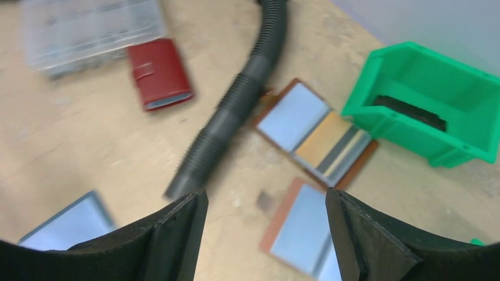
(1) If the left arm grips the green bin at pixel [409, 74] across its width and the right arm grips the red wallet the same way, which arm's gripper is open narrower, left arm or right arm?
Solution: right arm
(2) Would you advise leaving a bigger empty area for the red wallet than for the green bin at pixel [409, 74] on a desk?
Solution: no
